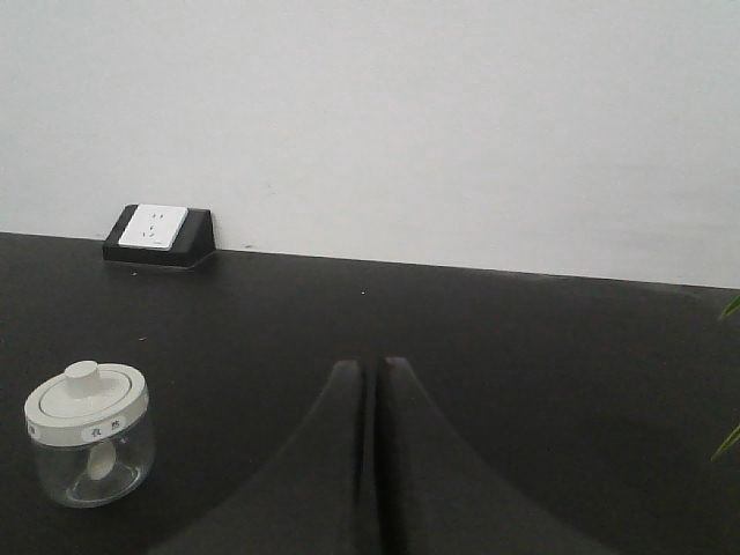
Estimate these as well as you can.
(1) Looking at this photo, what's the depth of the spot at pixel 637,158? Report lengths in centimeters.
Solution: Roughly 78.5 cm.
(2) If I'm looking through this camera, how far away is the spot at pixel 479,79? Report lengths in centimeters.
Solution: Maybe 78.0 cm.
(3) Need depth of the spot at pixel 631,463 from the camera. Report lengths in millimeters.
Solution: Its depth is about 472 mm.
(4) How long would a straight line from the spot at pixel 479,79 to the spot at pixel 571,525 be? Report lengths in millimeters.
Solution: It's about 572 mm.
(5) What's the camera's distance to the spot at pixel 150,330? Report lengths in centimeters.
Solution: Roughly 67.7 cm.
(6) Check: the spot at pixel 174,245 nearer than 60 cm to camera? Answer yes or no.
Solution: No
